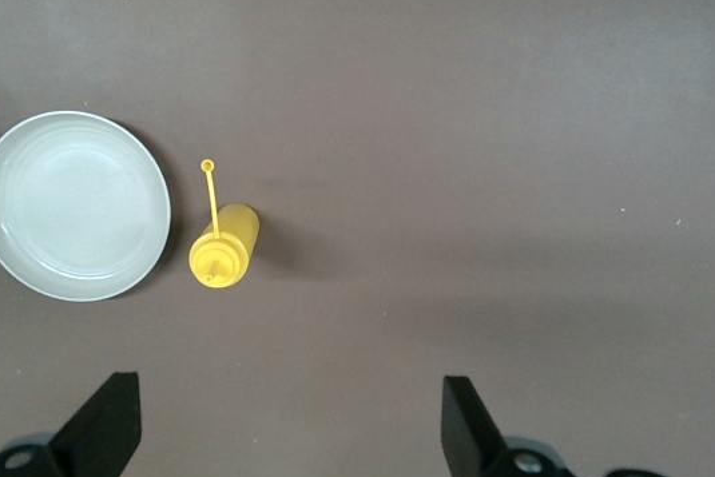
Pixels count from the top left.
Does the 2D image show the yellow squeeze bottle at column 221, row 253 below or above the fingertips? Above.
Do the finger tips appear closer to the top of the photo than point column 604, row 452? Yes.
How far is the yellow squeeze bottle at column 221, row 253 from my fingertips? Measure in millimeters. 265 millimeters.
